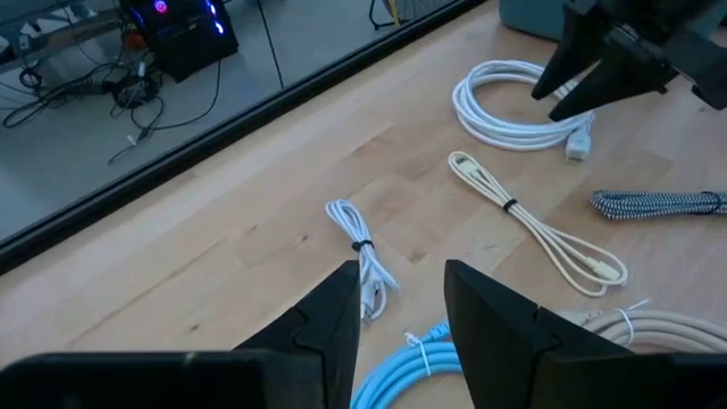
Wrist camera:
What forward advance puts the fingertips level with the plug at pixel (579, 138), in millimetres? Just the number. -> 261
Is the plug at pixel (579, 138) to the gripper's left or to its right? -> right
